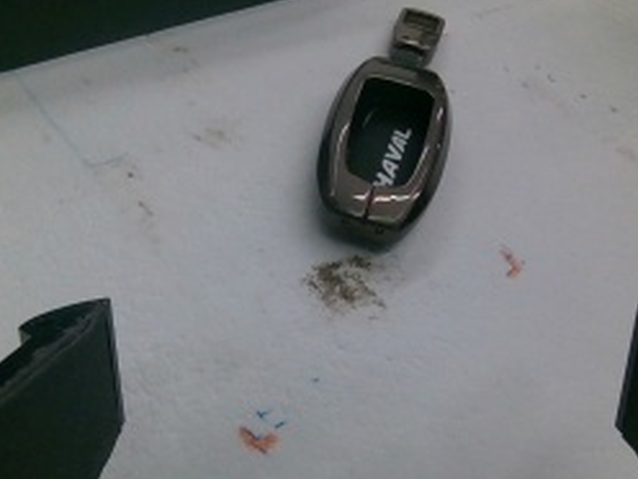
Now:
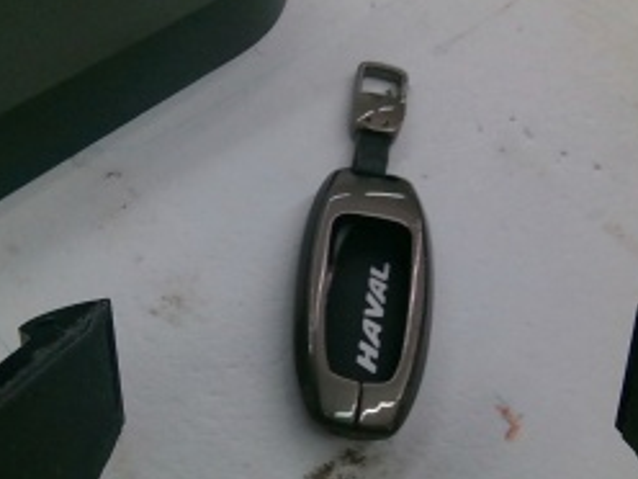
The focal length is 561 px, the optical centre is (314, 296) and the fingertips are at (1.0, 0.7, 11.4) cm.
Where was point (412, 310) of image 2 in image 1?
[427, 148]
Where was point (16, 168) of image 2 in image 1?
[101, 25]
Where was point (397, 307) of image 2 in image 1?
[414, 151]
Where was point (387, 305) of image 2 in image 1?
[405, 153]
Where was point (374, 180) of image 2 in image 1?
[405, 65]
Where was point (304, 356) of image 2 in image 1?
[325, 160]
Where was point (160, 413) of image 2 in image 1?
[191, 203]
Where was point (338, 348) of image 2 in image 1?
[357, 168]
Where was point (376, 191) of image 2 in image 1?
[406, 70]
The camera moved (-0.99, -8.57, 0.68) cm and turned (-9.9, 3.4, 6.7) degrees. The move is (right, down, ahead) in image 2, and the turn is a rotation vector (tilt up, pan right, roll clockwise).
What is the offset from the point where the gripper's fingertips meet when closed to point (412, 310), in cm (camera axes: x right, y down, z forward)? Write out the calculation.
Same point in image 1: (427, 148)
Lens distortion: small
With the camera's turn undone = (427, 148) rotated by (9.9, -3.4, -6.7) degrees = (374, 29)
Shift in y = 29 - 310 = -281 px
Pixels from centre = 29 - 296 = -267 px
Depth = (focal length * move down - pixels from centre * move ahead) / shift = (561 * (-8.57) - (-267) * 0.68) / (-281) = (-4807.77 - (-181.56)) / (-281) = -4626.21 / (-281) = 16.5 cm
Right of the camera = (x - centre x) * depth / focal length = (412 - 314) * 16.5 / 561 = 2.9 cm
Down from the camera = (y - centre y) * depth / focal length = (310 - 296) * 16.5 / 561 = 0.4 cm
From the fingertips = (right, down, depth) - fingertips = (2.9, 0.4, 16.5) - (1.0, 0.7, 11.4) = (1.9, -0.3, 5.1) cm
Between the fingers? no
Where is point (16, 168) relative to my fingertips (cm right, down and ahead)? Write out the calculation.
Same point in image 1: (101, 25)
Lens distortion: small
With the camera's turn undone = (101, 25) rotated by (9.9, -3.4, -6.7) degrees = (-4, -83)
Shift in y = -83 - 168 = -251 px
Pixels from centre = -83 - 296 = -379 px
Depth = (focal length * move down - pixels from centre * move ahead) / shift = (561 * (-8.57) - (-379) * 0.68) / (-251) = (-4807.77 - (-257.72)) / (-251) = -4550.05 / (-251) = 18.1 cm
Right of the camera = (x - centre x) * depth / focal length = (16 - 314) * 18.1 / 561 = -9.6 cm
Down from the camera = (y - centre y) * depth / focal length = (168 - 296) * 18.1 / 561 = -4.1 cm
From the fingertips = (right, down, depth) - fingertips = (-9.6, -4.1, 18.1) - (1.0, 0.7, 11.4) = (-10.6, -4.8, 6.7) cm
Between the fingers? no
